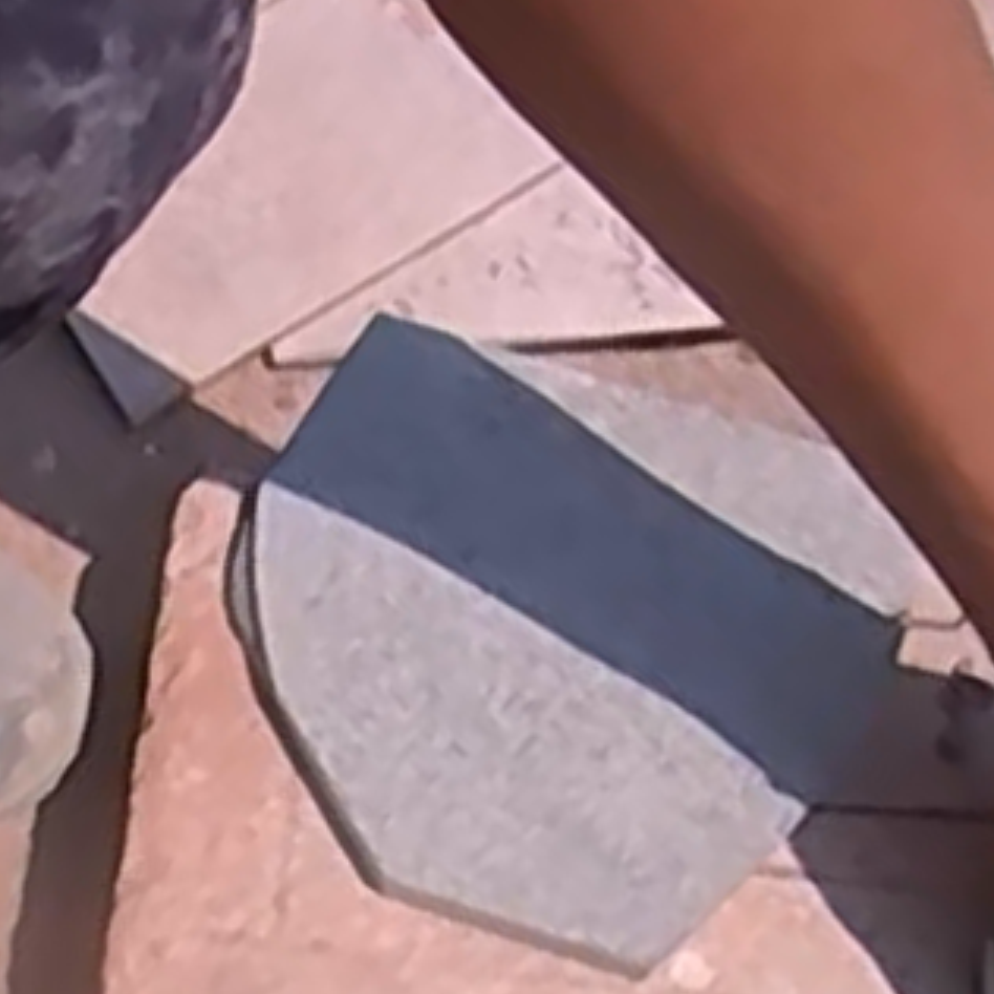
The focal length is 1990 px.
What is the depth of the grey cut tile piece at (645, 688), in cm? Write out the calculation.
Endpoints: (235, 570), (974, 793)
Actual size ~ 19.3 cm
Size in the image = sqrt((974 - 235)**2 + (793 - 570)**2) = 772 px
Depth = focal length * actual size / size in the image = 1990 * 19.3 / 772 = 49.8 cm
